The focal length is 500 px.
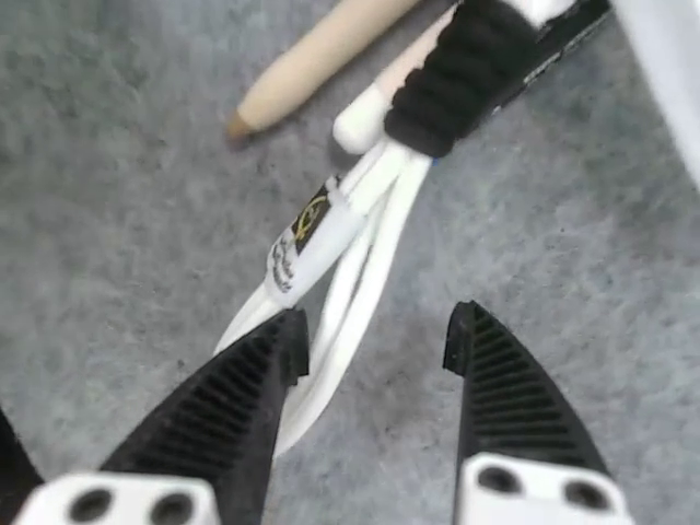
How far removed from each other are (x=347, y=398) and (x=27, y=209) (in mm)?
104

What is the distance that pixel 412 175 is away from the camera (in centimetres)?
10.3

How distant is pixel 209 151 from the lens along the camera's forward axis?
12.6 cm

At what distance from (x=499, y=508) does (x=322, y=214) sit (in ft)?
0.211

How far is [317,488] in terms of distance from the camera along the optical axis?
168 millimetres

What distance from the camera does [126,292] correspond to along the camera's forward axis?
0.140 metres

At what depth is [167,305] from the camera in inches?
5.59

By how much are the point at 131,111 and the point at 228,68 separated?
0.086ft

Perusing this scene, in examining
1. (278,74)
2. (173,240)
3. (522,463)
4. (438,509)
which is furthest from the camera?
(438,509)

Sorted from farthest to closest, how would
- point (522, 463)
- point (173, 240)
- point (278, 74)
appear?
point (173, 240), point (278, 74), point (522, 463)

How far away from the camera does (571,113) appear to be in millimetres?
122

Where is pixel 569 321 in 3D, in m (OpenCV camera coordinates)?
(0.065, 0.019, 0.144)

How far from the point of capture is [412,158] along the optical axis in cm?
10.2

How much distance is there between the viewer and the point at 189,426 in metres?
0.091

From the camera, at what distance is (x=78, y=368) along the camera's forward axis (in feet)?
0.491

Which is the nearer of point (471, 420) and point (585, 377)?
point (471, 420)

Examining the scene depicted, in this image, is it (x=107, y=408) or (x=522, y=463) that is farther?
(x=107, y=408)

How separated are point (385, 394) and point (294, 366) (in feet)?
0.148

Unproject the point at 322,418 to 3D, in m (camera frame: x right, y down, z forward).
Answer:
(-0.007, 0.051, 0.158)

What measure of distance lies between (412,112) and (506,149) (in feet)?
0.126

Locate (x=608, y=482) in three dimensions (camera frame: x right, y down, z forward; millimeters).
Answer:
(40, 34, 74)

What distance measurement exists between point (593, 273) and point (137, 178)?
0.125 m

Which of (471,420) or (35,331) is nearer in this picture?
(471,420)
